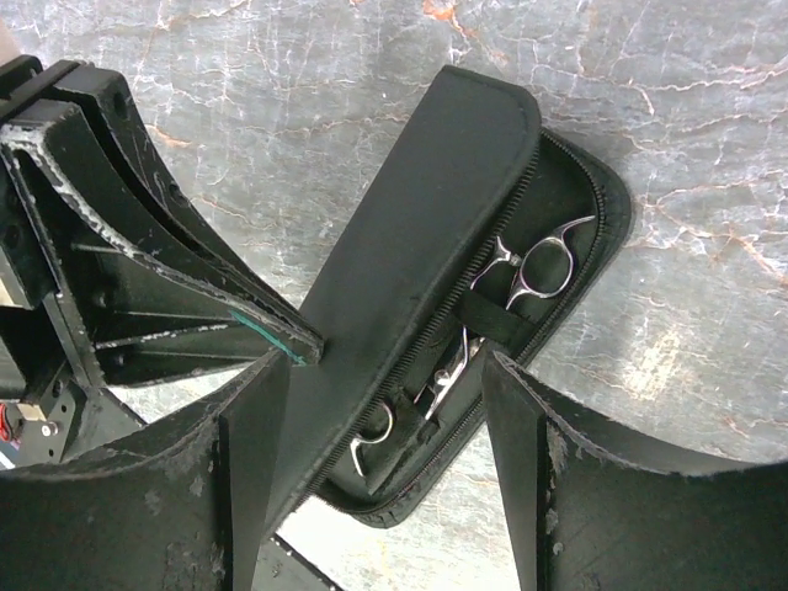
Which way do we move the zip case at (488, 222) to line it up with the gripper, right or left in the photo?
left

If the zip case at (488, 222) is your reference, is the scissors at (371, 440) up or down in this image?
down

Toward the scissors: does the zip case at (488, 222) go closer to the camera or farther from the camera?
farther

